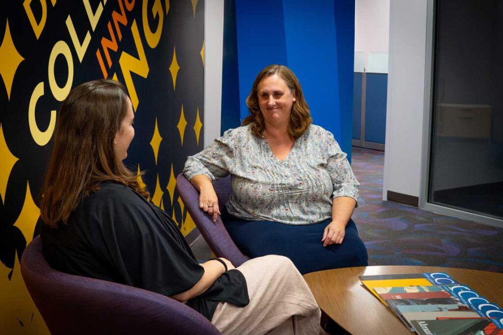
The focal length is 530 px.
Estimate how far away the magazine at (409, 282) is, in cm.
201.6
